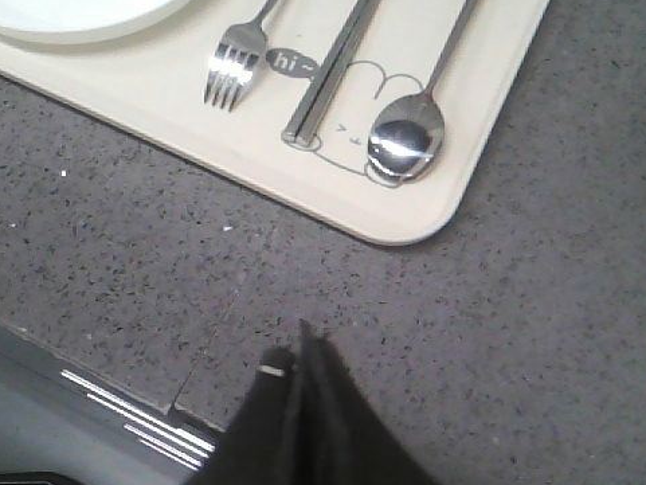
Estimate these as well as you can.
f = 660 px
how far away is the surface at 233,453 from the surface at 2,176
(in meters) 0.289 metres
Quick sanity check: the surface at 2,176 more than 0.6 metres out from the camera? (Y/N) N
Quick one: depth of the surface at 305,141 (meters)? 0.339 metres
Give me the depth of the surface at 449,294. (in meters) 0.310 metres
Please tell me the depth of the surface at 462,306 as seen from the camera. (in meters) 0.308 metres
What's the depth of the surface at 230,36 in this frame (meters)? 0.351 metres
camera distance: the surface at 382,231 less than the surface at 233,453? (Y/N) N
